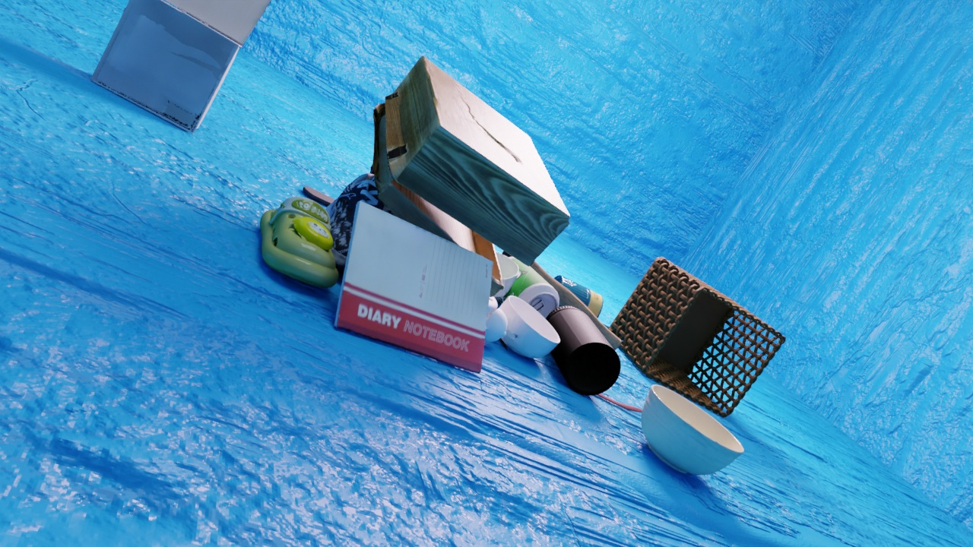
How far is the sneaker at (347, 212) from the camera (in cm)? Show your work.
Edges: (372, 173), (340, 270)
Real size across the view ≈ 14.2 cm
Apparent size = √((372 − 340)² + (270 − 173)²) = 102 px
Focal length ≈ 700 px
Depth = focal length × real size / apparent size = 700 × 14.2 / 102 = 97.5 cm
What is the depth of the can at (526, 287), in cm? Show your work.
Edges: (507, 257), (545, 317)
Real size across the view ≈ 12.8 cm
Apparent size = √((545 − 507)² + (317 − 257)²) = 71 px
Depth = focal length × real size / apparent size = 700 × 12.8 / 71 = 126.2 cm
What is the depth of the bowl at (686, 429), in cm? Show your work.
Edges: (648, 392), (741, 454)
Real size across the view ≈ 15.9 cm
Apparent size = √((741 − 648)² + (454 − 392)²) = 112 px
Depth = focal length × real size / apparent size = 700 × 15.9 / 112 = 99.4 cm
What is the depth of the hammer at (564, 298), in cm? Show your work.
Edges: (518, 260), (619, 346)
Real size across the view ≈ 27.1 cm
Apparent size = √((619 − 518)² + (346 − 260)²) = 133 px
Depth = focal length × real size / apparent size = 700 × 27.1 / 133 = 142.6 cm
